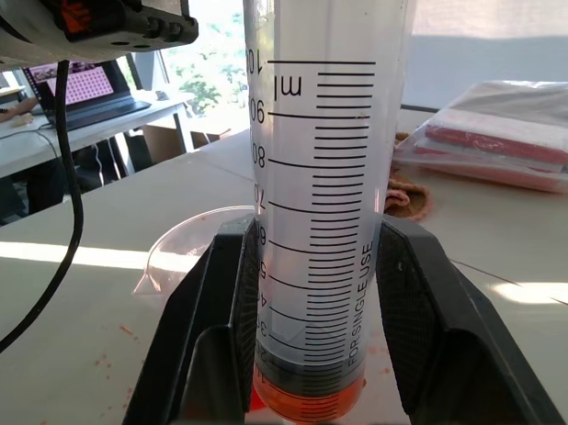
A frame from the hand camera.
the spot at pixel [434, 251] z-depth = 7.3 cm.
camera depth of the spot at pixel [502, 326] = 6.1 cm.
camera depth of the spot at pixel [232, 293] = 6.4 cm.
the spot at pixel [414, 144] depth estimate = 47.6 cm.
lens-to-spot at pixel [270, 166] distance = 8.3 cm.
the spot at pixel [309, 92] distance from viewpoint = 7.3 cm.
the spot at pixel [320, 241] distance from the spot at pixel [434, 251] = 2.5 cm.
